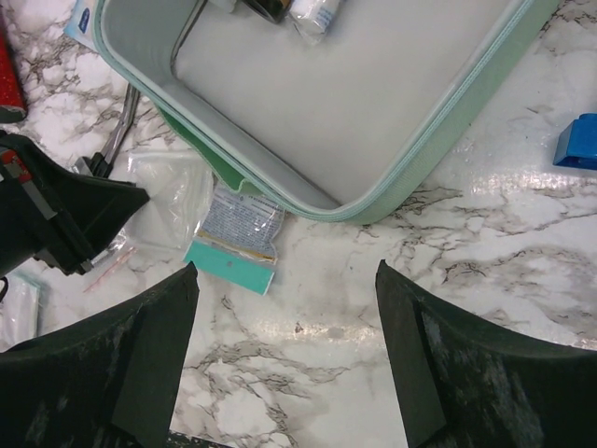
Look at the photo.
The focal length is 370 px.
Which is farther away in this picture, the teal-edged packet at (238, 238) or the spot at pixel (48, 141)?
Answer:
spot at pixel (48, 141)
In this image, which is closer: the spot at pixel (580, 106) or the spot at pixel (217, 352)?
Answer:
spot at pixel (580, 106)
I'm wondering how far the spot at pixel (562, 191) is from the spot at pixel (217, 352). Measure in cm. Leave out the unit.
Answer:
28
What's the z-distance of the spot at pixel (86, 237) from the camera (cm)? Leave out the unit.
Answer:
28
